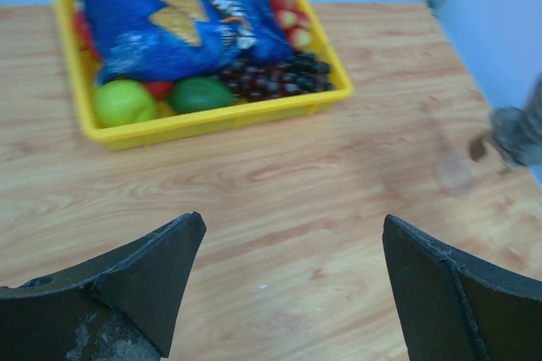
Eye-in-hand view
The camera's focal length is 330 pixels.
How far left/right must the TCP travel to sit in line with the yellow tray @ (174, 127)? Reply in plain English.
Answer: Approximately 14.6 cm left.
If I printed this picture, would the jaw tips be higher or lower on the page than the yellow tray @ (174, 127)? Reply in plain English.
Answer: In the picture, the jaw tips appear lower than the yellow tray @ (174, 127).
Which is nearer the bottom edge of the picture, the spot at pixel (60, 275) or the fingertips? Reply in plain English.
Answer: The spot at pixel (60, 275) is closer to the bottom edge than the fingertips.
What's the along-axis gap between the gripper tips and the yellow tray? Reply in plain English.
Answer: The yellow tray is 22.7 cm ahead.
